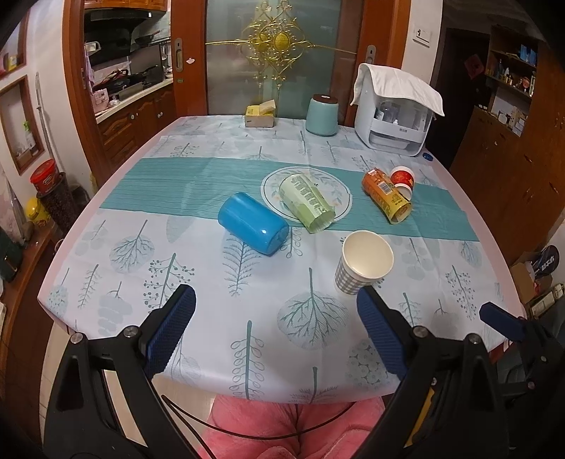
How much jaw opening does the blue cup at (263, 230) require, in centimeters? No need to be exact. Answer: Approximately 8 centimeters.
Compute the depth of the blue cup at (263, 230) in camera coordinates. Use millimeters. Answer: Depth: 397 millimeters.
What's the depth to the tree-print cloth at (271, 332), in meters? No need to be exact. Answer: It's roughly 0.32 meters from the lens.
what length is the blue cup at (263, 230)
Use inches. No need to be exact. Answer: I'd guess 5 inches.
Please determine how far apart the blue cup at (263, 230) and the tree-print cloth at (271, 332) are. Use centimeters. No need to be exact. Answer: I get 18 centimeters.
